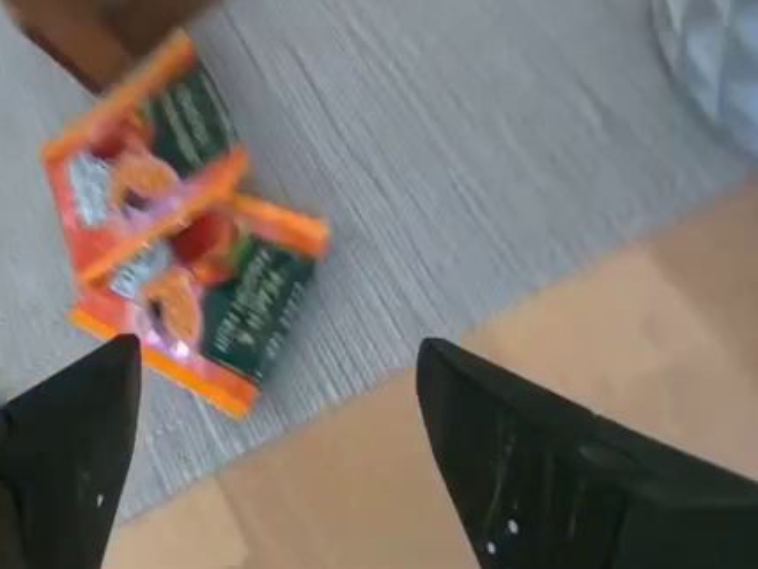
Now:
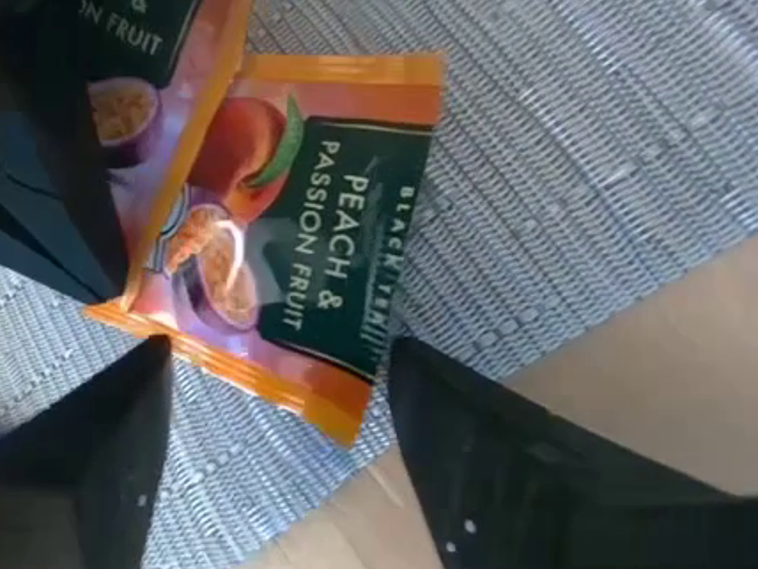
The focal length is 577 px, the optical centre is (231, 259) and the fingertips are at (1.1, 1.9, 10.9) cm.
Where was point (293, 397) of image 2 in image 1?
[219, 394]
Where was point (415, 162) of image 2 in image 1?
[306, 273]
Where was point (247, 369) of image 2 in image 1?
[185, 371]
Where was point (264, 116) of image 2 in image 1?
[229, 224]
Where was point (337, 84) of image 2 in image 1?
[272, 221]
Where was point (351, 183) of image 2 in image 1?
[269, 275]
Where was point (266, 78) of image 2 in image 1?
[235, 208]
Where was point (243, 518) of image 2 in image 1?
[178, 468]
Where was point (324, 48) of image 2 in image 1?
[272, 201]
